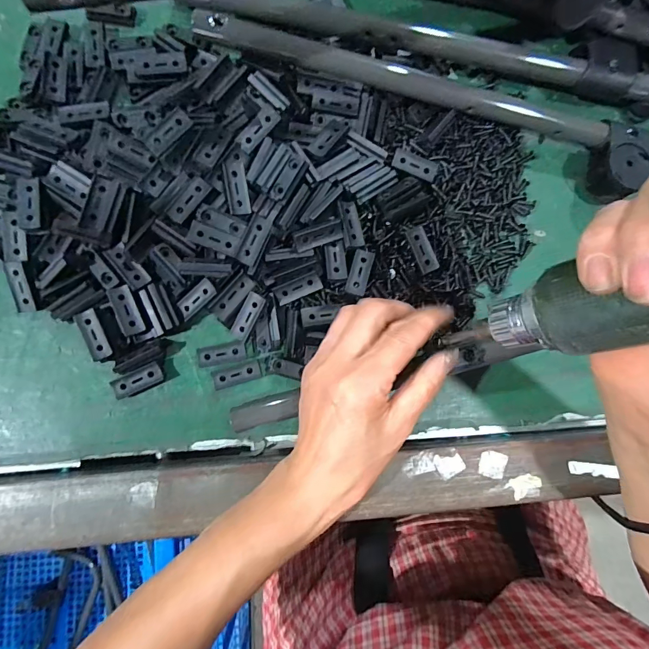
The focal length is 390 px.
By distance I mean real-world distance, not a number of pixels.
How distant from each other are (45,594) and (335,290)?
1173 millimetres

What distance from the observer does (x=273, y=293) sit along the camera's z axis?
282mm

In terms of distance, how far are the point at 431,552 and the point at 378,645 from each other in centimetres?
10.4

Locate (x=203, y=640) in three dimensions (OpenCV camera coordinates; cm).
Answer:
(-6.9, 18.2, 22.7)

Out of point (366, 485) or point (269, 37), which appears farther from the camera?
point (269, 37)

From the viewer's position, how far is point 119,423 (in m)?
0.285

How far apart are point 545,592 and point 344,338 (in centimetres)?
23.7

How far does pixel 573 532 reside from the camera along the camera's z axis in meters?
0.439

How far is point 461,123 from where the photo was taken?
0.311 meters

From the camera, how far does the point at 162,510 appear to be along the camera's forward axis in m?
0.272

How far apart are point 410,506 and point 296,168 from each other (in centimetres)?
25.4

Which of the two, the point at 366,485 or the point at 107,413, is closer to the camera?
the point at 366,485

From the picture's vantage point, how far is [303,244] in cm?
27.5

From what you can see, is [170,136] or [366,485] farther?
[170,136]

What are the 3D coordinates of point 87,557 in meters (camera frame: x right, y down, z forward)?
(-0.560, 0.554, 0.952)

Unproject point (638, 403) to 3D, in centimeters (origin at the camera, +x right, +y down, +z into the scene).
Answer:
(13.5, 3.4, 16.1)

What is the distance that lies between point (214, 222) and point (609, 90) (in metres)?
0.328

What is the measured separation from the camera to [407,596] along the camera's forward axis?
33.1cm

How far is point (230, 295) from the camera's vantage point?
0.279m

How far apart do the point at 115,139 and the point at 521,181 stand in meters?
0.309

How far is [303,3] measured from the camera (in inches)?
12.34
